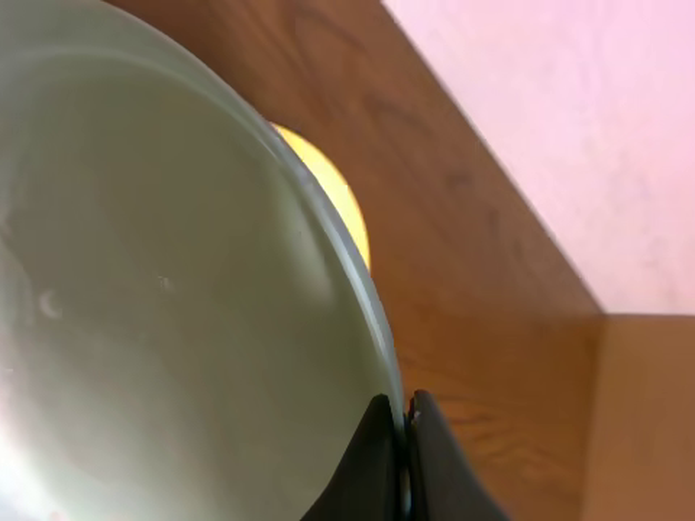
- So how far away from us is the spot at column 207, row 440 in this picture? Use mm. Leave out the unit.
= 128
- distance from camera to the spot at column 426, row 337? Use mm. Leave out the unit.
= 468
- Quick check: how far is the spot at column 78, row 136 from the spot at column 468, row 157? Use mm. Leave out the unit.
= 477
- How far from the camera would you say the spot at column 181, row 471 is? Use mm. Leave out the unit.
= 132
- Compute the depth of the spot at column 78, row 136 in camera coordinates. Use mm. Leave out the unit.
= 126
